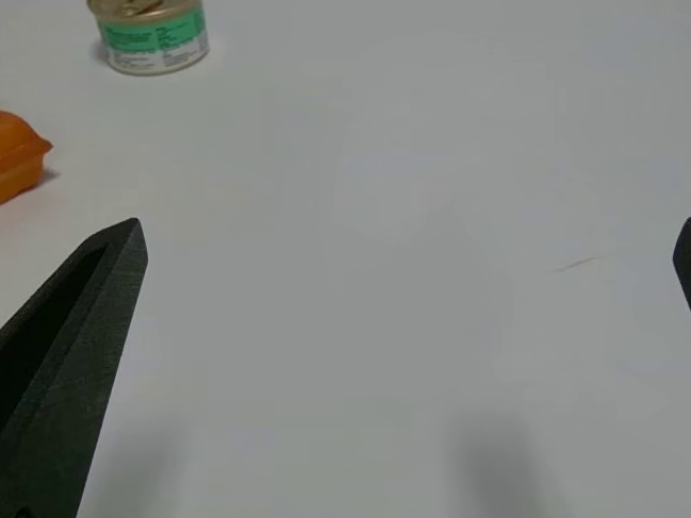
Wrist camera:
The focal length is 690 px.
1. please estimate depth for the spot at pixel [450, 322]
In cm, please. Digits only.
25
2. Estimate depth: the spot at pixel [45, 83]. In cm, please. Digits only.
40
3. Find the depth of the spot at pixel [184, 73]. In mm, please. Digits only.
401
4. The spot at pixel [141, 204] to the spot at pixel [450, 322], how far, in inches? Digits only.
6
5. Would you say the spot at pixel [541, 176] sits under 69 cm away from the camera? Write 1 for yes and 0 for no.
1
